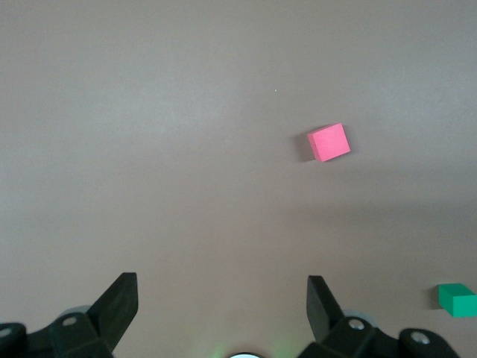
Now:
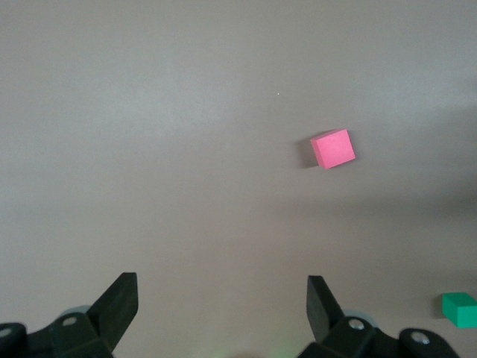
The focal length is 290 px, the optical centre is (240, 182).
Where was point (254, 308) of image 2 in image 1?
[254, 300]
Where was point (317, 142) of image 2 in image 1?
[313, 136]
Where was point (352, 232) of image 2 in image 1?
[349, 224]
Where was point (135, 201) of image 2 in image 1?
[138, 196]
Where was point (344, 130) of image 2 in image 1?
[339, 125]
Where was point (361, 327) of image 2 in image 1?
on the gripper
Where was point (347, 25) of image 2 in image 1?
[341, 24]
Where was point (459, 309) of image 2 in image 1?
[455, 299]
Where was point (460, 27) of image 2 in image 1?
[450, 25]
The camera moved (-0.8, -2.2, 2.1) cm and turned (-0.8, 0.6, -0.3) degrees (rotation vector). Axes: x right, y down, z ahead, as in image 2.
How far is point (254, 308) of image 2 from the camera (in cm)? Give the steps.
In image 1: (254, 300)
Lens distortion: small
With the camera's turn undone = (254, 300) rotated by (0.8, -0.6, 0.3) degrees = (250, 295)
Shift in y = 295 - 308 = -13 px
Pixels from centre = 295 - 182 = 113 px
Depth = (focal length * move down - pixels from centre * move ahead) / shift = (290 * (-2.2) - 113 * 2.1) / (-13) = (-638 - 237.3) / (-13) = -875.3 / (-13) = 67.3 cm
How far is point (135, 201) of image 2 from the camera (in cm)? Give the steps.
In image 1: (138, 196)
Lens distortion: small
With the camera's turn undone = (138, 196) rotated by (0.8, -0.6, 0.3) degrees = (135, 191)
Shift in y = 191 - 201 = -10 px
Pixels from centre = 191 - 182 = 9 px
Depth = (focal length * move down - pixels from centre * move ahead) / shift = (290 * (-2.2) - 9 * 2.1) / (-10) = (-638 - 18.9) / (-10) = -656.9 / (-10) = 65.7 cm
